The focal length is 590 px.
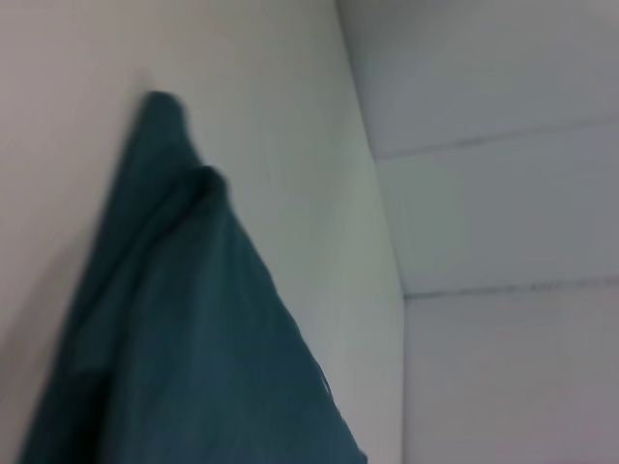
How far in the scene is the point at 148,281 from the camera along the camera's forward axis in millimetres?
258

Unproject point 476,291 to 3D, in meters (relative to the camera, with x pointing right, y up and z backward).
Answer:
(0.353, -0.114, -1.206)

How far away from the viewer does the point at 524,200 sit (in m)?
1.047

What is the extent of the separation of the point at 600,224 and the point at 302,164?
0.704m

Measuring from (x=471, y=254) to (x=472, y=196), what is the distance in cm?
14.2

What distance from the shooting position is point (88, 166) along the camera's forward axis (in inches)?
9.99

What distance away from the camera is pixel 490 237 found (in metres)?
1.114

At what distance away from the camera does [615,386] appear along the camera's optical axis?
3.212 ft

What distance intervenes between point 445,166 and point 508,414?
0.435 meters

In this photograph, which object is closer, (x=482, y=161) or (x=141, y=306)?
(x=141, y=306)

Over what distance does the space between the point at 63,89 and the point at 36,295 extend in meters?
0.088

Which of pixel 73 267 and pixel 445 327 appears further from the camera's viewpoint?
pixel 445 327

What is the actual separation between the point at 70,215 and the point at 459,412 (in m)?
0.937

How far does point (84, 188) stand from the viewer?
249 mm

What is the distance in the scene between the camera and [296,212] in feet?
1.807

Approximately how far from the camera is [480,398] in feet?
3.420

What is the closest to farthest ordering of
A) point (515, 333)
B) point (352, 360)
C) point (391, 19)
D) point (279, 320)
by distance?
point (279, 320) < point (352, 360) < point (391, 19) < point (515, 333)

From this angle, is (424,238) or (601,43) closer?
(601,43)

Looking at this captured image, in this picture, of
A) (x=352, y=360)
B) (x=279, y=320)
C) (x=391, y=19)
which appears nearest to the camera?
(x=279, y=320)

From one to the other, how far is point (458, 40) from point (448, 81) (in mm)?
68

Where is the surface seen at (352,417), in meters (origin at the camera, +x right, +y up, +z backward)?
(0.057, -0.211, -0.687)

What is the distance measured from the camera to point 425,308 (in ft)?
4.008

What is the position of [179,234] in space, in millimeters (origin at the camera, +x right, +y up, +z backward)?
(-60, 1, -284)
